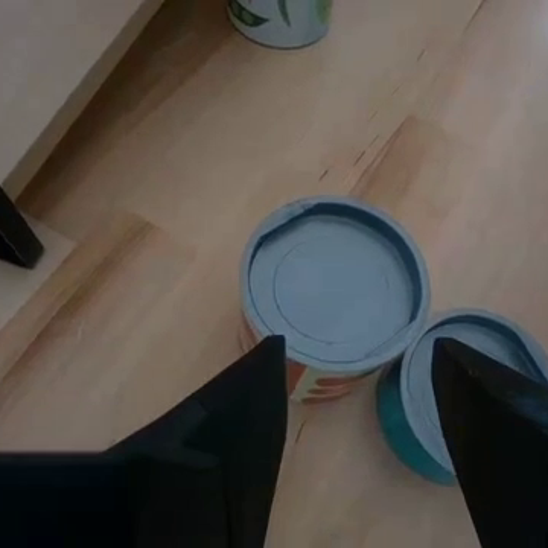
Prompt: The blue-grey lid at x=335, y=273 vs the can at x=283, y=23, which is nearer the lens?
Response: The blue-grey lid

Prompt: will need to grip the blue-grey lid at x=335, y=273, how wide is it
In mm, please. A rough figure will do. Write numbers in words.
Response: Sixty-three millimetres

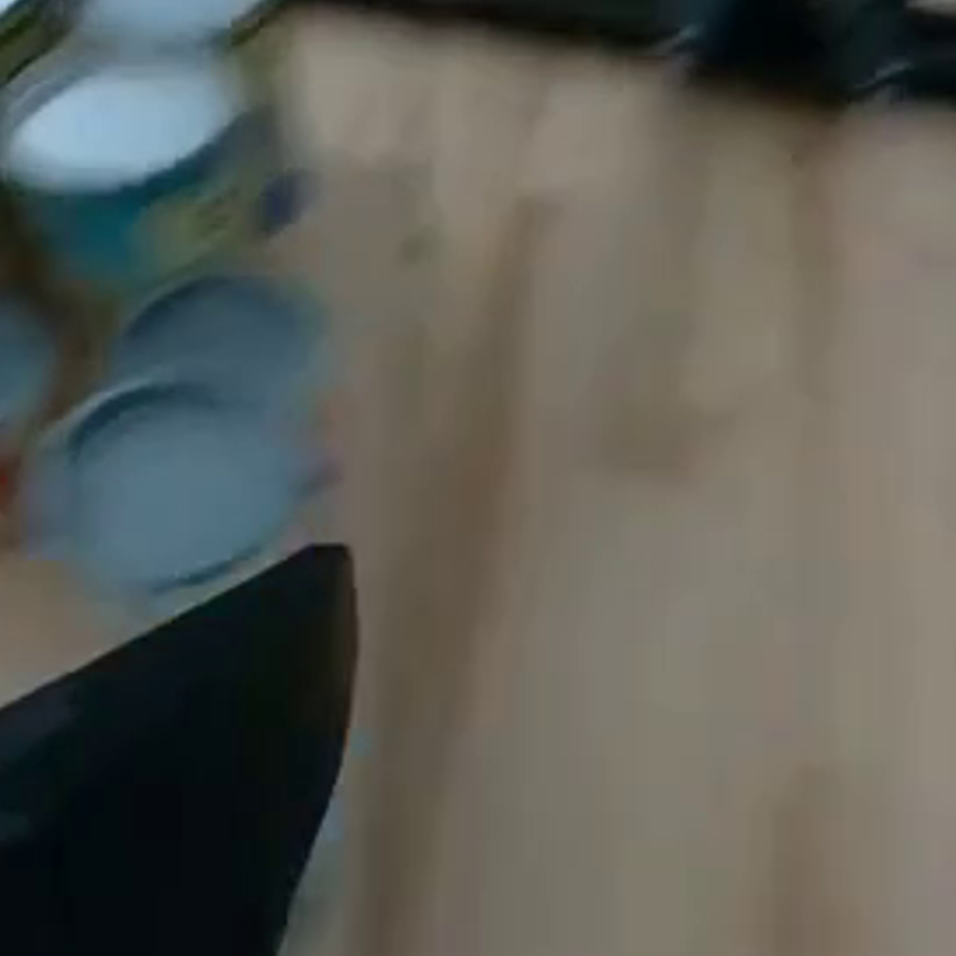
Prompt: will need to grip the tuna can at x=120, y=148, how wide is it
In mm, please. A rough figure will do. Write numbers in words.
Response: Sixty-seven millimetres

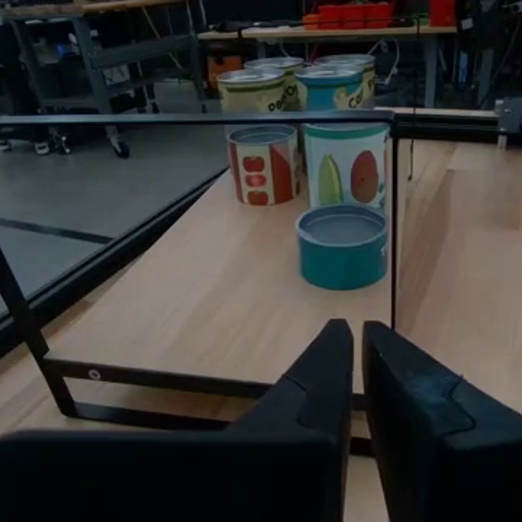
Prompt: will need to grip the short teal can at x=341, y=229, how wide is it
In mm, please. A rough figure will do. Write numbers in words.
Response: Fifty-seven millimetres

